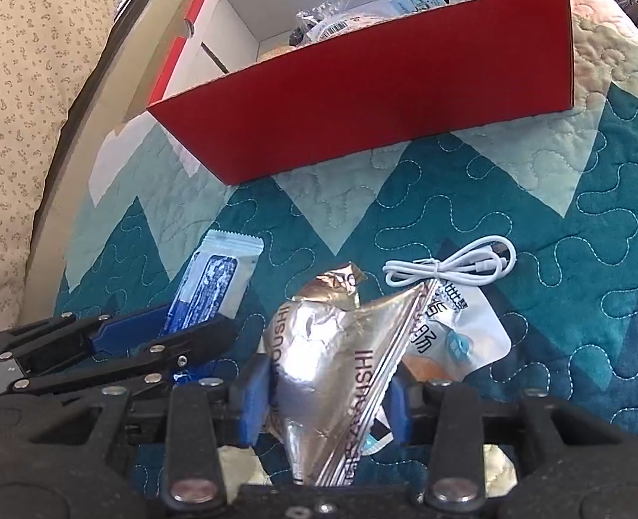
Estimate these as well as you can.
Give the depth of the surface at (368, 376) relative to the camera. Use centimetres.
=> About 12.4 centimetres
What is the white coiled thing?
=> It is a bundled white cable.
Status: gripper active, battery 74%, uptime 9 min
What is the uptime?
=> 9 min
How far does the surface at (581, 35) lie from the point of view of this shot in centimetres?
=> About 27.8 centimetres
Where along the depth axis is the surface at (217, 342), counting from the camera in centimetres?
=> About 19.7 centimetres
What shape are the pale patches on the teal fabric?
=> They are mostly triangular, forming a zigzag pattern.
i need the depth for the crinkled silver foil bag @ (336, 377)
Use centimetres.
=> About 12.7 centimetres
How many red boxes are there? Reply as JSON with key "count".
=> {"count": 1}
